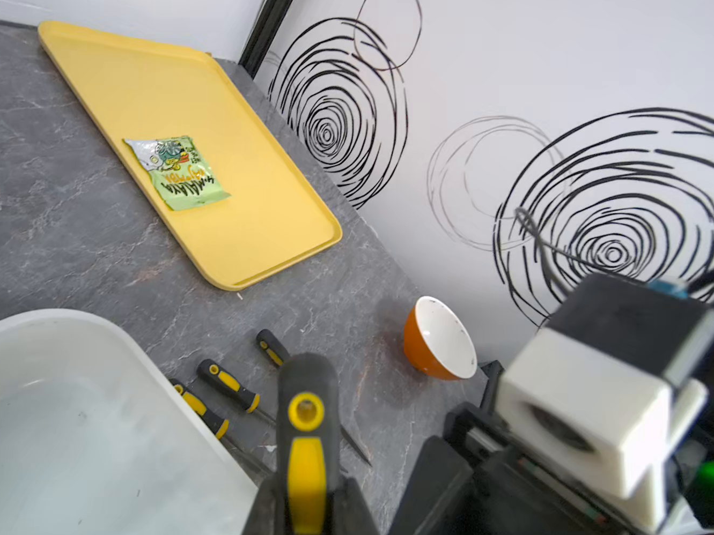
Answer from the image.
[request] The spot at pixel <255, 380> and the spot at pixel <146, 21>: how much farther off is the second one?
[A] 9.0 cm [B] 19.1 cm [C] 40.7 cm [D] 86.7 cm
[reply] [B] 19.1 cm
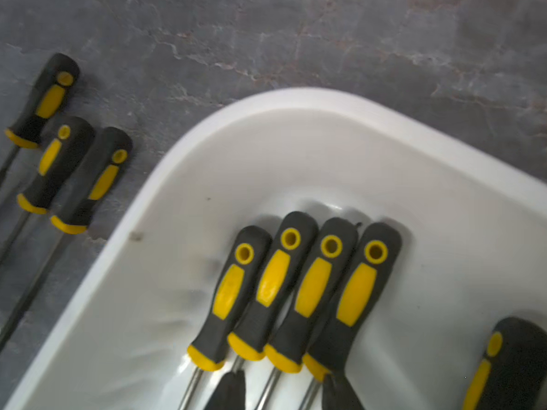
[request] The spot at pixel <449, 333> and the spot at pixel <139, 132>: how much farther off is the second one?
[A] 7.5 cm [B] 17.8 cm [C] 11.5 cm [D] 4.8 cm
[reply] [A] 7.5 cm
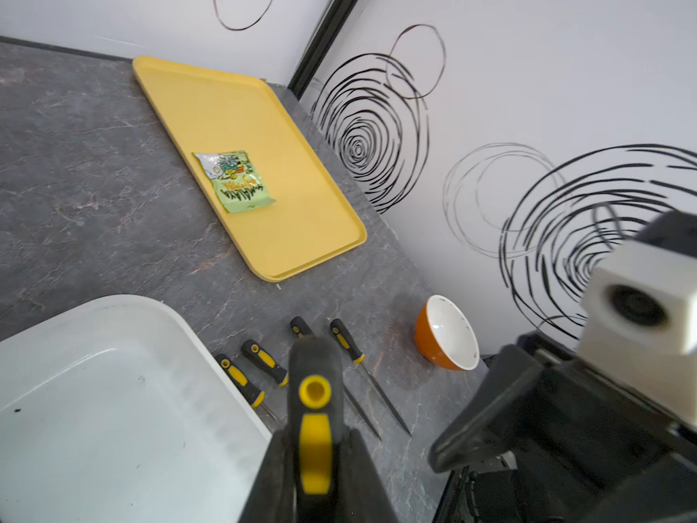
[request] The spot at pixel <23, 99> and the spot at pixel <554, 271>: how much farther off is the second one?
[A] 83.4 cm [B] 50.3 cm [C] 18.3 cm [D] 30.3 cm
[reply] [D] 30.3 cm
